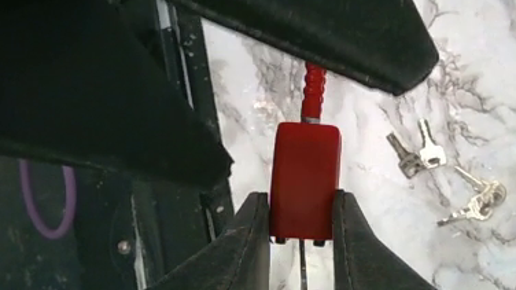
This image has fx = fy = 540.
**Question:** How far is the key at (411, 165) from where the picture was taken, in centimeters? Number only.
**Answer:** 43.5

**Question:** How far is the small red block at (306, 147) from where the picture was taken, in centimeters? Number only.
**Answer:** 14.3

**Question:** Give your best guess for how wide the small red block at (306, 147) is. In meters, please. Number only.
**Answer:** 0.018

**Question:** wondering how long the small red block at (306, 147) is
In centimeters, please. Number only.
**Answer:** 3.0

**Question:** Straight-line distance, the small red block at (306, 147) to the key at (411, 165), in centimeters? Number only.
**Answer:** 30.1

